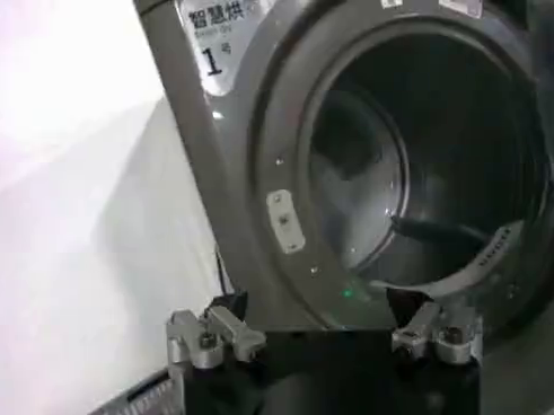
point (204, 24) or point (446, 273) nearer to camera Point (204, 24).
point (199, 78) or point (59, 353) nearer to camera Point (199, 78).
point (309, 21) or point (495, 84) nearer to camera Point (309, 21).
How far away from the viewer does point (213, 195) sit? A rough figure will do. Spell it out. Forty-eight centimetres.
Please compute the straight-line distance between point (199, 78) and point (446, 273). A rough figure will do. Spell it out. Forty-eight centimetres.
